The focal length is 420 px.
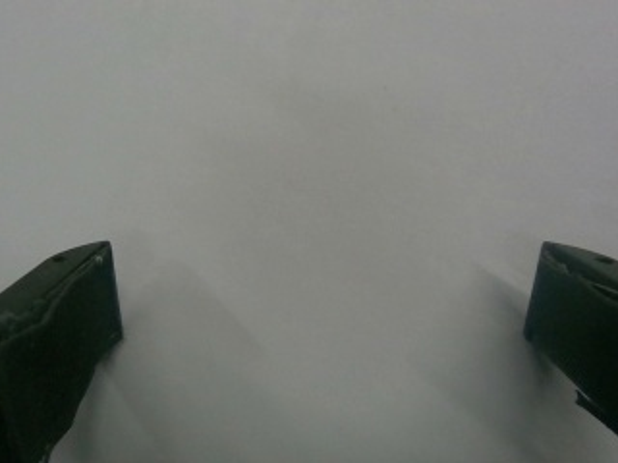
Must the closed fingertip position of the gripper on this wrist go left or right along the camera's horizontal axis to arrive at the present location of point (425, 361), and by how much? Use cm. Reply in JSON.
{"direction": "right", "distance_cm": 2.8}

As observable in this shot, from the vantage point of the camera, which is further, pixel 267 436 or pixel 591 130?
pixel 591 130

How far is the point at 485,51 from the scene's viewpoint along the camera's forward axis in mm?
144

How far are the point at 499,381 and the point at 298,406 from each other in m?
0.05

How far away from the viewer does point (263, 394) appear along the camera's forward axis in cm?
10.4

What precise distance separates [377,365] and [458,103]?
0.09 meters

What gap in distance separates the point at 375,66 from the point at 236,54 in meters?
0.05

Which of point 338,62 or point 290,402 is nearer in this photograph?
point 290,402

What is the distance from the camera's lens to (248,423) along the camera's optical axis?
0.332ft

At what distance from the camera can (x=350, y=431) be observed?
103 mm

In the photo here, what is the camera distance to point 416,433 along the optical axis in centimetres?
10.3

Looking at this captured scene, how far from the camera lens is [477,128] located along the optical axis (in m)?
0.13

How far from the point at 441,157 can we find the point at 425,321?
0.05 metres

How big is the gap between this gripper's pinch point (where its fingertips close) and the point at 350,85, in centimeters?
5.9

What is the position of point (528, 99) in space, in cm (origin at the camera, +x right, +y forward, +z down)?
(7.0, 13.7, -4.2)

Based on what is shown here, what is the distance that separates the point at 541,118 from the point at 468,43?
0.116 feet

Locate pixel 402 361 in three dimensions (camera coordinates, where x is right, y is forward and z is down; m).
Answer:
(0.024, 0.109, 0.034)

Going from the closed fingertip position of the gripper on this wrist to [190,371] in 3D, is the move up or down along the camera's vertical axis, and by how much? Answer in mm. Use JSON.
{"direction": "down", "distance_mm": 29}

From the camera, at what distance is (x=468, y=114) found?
0.13 metres

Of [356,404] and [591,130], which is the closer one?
[356,404]

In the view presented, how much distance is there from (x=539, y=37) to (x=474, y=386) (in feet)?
0.39

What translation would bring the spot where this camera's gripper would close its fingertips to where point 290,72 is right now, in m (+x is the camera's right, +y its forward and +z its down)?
(-0.008, 0.023, -0.058)

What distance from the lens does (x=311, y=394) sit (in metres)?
0.10

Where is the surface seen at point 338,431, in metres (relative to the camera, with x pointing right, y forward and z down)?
(0.007, 0.102, 0.049)

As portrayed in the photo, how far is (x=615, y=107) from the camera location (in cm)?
13.8
